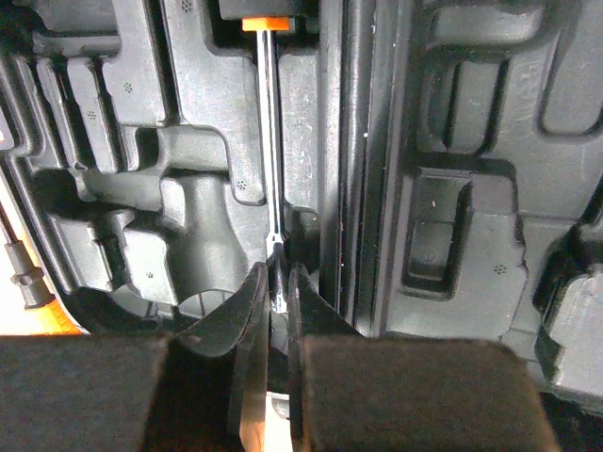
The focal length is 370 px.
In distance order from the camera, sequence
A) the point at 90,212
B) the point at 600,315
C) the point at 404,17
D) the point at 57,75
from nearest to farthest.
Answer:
the point at 404,17, the point at 600,315, the point at 57,75, the point at 90,212

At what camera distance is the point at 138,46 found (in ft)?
0.355

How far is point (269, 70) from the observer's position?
0.105 m

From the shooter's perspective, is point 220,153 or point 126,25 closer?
point 126,25

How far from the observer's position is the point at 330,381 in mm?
31

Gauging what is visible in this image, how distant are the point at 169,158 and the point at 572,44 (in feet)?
0.432

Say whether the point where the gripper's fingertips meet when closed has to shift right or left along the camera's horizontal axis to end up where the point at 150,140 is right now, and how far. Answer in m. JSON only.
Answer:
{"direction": "left", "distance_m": 0.049}

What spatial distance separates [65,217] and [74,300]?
51mm

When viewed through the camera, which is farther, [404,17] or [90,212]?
[90,212]

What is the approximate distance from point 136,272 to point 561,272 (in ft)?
0.530

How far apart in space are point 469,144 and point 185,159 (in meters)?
0.100

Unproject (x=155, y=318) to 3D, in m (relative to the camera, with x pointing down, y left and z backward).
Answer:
(0.053, 0.079, -0.201)

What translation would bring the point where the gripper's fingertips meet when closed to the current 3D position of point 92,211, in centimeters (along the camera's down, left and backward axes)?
(-2.5, 8.7, -1.6)

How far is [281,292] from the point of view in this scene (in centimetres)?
13.3

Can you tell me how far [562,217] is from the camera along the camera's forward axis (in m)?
0.109

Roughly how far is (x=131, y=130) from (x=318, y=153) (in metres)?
0.071

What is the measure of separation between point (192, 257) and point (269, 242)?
44 mm

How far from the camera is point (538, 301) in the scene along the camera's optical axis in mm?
123

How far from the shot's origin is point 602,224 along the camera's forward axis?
101mm

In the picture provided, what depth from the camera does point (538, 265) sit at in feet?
0.384

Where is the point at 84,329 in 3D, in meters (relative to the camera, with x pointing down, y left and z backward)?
(0.056, 0.114, -0.194)

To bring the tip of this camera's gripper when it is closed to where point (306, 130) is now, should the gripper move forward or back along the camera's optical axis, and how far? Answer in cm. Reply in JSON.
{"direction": "back", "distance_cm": 4.0}

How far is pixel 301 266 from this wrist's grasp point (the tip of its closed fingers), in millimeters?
15

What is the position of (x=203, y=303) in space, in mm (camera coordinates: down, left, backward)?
(40, 47, -183)

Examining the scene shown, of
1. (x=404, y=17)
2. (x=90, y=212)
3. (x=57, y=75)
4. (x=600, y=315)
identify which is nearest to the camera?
(x=404, y=17)

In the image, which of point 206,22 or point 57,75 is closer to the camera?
point 206,22

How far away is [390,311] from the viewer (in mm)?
126
